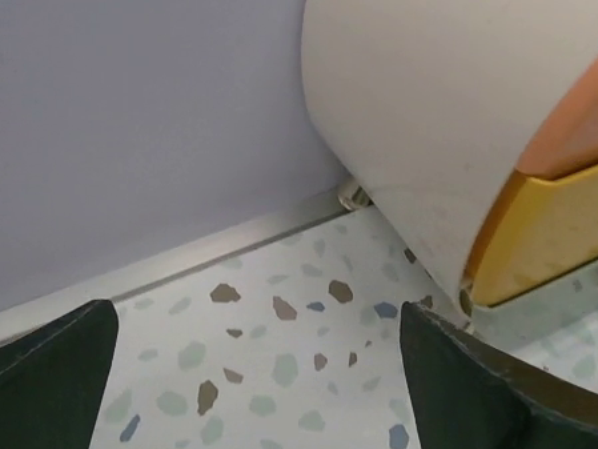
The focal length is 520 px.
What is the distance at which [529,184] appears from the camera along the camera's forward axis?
18.6cm

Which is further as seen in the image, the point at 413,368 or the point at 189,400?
the point at 189,400

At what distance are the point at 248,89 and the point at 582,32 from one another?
0.188 m

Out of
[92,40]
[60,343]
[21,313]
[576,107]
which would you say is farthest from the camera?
[21,313]

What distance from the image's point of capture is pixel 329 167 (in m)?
0.398

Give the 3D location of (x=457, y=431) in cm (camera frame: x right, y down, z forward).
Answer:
(3.2, 4.1, 10.4)

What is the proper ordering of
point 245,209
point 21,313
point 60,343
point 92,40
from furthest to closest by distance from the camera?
point 245,209, point 21,313, point 92,40, point 60,343

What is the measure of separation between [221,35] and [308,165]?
5.49 inches

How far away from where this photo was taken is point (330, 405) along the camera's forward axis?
1.010 feet

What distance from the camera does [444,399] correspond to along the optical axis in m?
0.112

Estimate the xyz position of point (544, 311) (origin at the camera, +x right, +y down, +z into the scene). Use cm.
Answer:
(16.6, 5.9, 35.3)

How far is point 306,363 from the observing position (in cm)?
32.2

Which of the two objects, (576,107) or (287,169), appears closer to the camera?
(576,107)

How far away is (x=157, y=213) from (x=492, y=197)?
0.221 metres

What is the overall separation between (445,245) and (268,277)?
0.148 metres

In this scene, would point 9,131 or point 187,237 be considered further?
point 187,237

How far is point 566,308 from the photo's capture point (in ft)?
1.168

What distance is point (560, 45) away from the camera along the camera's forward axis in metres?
0.161

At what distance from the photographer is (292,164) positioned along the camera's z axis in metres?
0.375

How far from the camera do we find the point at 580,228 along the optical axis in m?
0.225

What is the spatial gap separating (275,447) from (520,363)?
0.729 feet

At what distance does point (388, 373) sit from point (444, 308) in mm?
63

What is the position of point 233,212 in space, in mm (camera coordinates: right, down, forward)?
(-48, -9, 379)
